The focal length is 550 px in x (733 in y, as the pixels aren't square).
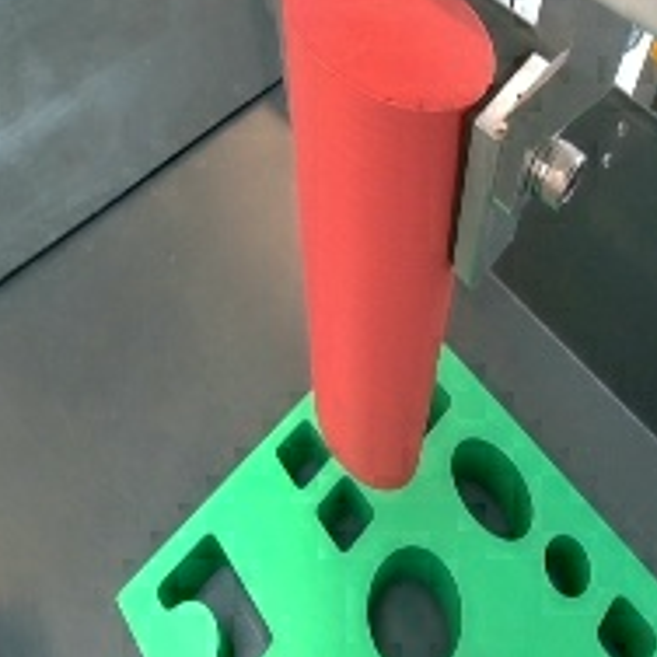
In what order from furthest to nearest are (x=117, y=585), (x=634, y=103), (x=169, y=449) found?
(x=169, y=449), (x=117, y=585), (x=634, y=103)

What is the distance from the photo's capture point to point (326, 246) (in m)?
0.137

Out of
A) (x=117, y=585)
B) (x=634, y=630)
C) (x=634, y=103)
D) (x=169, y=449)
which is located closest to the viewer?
(x=634, y=630)

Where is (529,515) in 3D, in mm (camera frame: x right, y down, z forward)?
(125, 87, 335)

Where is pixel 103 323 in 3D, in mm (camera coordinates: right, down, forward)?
(-185, -4, 462)

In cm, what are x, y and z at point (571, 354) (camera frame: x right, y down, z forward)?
(19.7, 1.6, 43.0)

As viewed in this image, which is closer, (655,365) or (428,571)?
(428,571)

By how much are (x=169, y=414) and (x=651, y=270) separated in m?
0.359

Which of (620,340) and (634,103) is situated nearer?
(634,103)

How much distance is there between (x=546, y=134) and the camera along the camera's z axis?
10.8 centimetres

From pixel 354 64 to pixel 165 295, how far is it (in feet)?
1.284

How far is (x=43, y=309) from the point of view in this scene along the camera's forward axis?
0.471 metres

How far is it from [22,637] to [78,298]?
199mm

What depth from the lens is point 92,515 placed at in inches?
15.59

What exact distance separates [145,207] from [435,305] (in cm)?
42.4

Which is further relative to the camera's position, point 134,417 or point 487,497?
point 134,417

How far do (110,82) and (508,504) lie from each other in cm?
43.9

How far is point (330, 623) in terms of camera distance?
0.311m

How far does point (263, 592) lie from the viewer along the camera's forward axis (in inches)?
12.61

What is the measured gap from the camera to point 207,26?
541mm

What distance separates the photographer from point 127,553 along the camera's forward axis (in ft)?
1.259

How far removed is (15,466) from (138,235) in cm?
17.1

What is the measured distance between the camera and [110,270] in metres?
0.484
